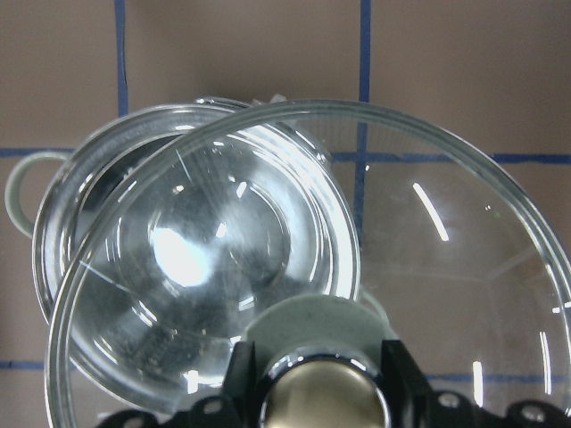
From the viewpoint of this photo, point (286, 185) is 33.8 centimeters away.
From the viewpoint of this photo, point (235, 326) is 39.0 centimeters away.
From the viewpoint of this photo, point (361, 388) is 13.0 centimeters away.
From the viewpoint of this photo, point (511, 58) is 40.0 centimeters away.
